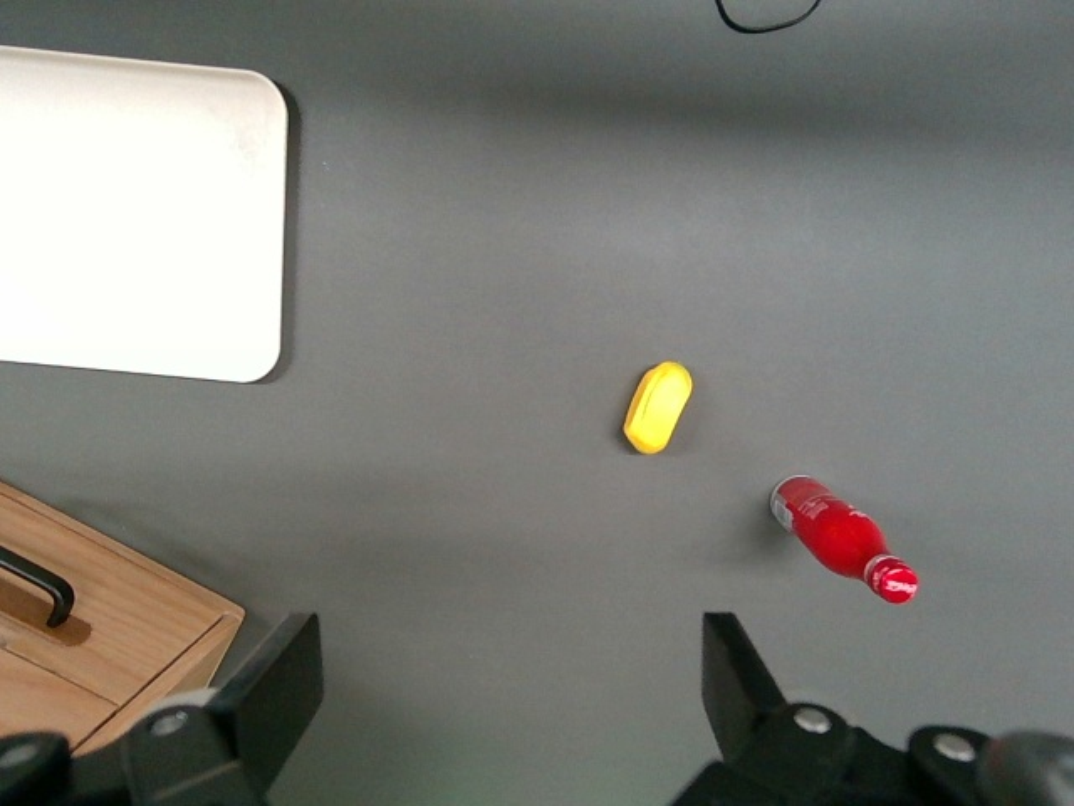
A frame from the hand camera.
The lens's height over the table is 59 cm.
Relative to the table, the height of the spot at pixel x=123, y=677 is 14 cm.
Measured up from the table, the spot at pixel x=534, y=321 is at 0 cm.
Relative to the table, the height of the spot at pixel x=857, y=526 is 13 cm.
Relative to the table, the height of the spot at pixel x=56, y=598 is 13 cm.
